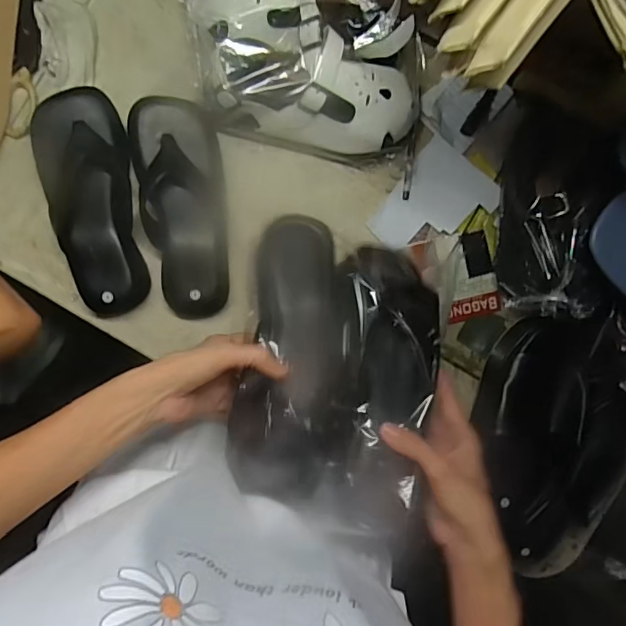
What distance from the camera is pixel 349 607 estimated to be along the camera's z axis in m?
0.24

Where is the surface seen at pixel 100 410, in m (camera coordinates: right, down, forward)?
(-0.154, 0.071, 0.344)

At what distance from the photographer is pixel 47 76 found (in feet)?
1.78

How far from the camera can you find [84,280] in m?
0.52

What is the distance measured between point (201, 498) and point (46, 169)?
410 millimetres

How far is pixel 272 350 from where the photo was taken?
0.39 m

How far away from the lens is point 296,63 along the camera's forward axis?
0.49 meters

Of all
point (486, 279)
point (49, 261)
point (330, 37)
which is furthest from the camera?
point (486, 279)

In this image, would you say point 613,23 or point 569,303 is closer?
point 613,23

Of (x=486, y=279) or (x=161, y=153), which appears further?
(x=486, y=279)

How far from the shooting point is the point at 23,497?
1.032 feet

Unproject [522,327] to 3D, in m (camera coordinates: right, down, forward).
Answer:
(0.253, 0.017, 0.589)

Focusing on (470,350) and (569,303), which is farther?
(470,350)

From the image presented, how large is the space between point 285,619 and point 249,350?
0.659 ft

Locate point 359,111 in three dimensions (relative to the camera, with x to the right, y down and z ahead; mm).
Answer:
(50, -217, 525)

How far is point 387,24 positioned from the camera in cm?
50.1

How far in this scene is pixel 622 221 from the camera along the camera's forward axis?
1.702 feet

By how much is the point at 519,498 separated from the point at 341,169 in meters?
0.44

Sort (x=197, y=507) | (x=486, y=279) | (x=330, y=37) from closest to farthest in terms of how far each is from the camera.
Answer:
1. (x=197, y=507)
2. (x=330, y=37)
3. (x=486, y=279)

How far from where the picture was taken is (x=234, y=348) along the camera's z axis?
0.38m

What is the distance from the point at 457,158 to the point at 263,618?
55.1cm

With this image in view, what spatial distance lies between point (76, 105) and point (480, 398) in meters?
0.58

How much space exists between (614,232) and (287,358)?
1.247 ft
